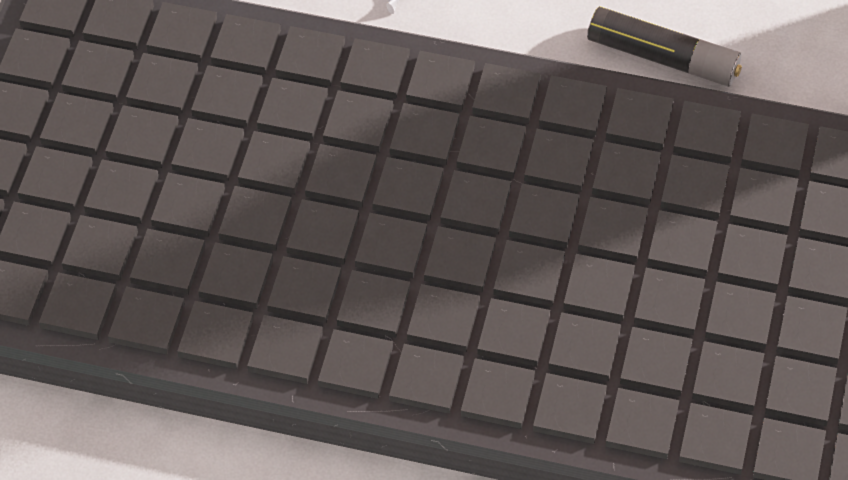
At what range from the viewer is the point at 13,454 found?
64.1 centimetres

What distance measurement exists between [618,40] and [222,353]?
0.155 m

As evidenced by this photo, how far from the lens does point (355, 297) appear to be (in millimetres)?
647

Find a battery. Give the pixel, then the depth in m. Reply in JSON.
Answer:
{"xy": [664, 46], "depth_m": 0.702}

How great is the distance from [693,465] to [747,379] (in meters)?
0.028

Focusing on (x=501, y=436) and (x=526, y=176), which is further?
(x=526, y=176)

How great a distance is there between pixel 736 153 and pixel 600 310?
0.066 metres

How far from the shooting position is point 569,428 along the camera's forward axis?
625 millimetres

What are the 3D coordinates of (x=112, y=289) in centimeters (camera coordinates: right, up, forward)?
(-8.3, -1.3, 64.9)

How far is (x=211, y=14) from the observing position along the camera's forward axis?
70.0cm

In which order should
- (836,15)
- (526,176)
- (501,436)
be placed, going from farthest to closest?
(836,15)
(526,176)
(501,436)

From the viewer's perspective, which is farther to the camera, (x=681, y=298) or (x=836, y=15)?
(x=836, y=15)

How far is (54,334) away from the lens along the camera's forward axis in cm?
64.5

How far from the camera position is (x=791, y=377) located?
633mm

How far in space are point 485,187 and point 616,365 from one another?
6.4 centimetres

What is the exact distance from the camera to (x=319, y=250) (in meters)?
0.655

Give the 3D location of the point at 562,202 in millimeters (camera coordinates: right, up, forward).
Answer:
(38, 10, 663)

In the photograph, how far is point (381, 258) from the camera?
0.654 m
